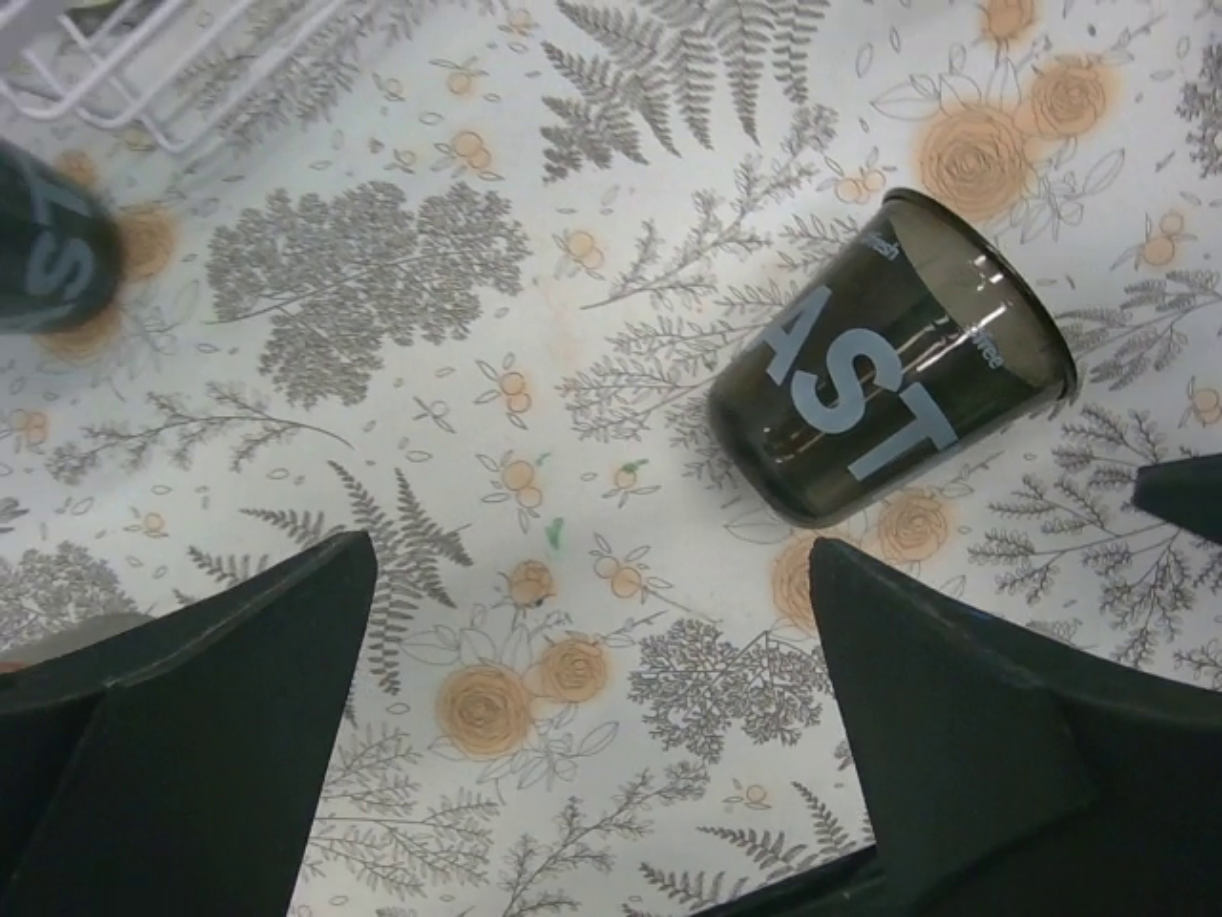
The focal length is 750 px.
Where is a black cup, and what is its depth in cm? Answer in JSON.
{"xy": [62, 253], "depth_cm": 26.3}
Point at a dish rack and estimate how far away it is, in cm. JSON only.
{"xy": [176, 71], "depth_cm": 29.8}
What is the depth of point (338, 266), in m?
0.301
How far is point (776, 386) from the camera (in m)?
0.231
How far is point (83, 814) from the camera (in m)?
0.067
